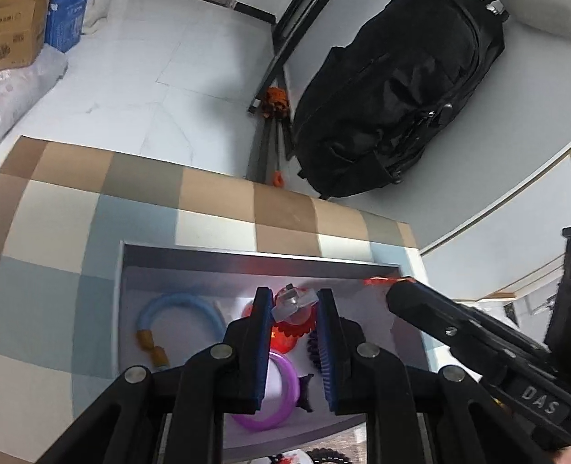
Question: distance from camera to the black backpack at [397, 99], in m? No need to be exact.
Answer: approximately 0.35 m

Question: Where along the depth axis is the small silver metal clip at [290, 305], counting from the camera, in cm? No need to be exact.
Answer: approximately 11 cm

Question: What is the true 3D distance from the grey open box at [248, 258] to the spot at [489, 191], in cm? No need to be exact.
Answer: approximately 38 cm

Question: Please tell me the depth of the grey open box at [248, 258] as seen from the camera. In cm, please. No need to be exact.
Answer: approximately 14 cm

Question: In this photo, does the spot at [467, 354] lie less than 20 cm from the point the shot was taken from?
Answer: yep

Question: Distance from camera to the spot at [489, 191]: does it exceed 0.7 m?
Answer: nope

